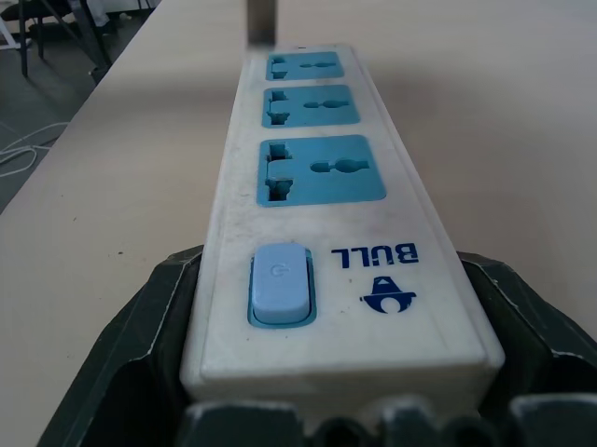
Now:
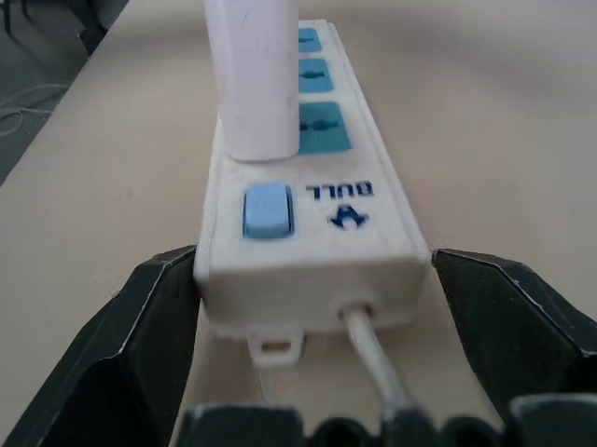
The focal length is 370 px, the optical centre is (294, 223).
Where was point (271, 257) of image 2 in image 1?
[290, 345]
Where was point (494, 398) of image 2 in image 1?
on the gripper
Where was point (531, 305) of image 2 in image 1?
on the gripper
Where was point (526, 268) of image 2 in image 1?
on the gripper
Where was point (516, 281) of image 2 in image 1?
on the gripper
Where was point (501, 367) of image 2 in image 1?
on the gripper
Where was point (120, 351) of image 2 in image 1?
on the gripper
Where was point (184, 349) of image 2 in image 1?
on the gripper
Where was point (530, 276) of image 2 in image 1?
on the gripper
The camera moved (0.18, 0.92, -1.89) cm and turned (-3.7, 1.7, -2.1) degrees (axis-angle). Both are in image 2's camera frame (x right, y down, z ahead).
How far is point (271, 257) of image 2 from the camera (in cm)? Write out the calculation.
Match in image 1: (290, 345)
Lens distortion: small
Without the rotation = (290, 345) rotated by (3.7, -1.7, 2.1) degrees = (275, 319)
Parallax in y = 319 - 257 = 62 px
Pixels from centre = 319 - 223 = 96 px
Depth = (focal length * move down - pixels from centre * move ahead) / parallax = (370 * 0.92 - 96 * (-1.89)) / 62 = (340.4 - (-181.44)) / 62 = 521.84 / 62 = 8.4 cm
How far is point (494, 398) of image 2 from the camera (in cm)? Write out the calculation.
Match in image 1: it moves with the camera, so can't triangulate
Depth by eye ≈ 7.6 cm
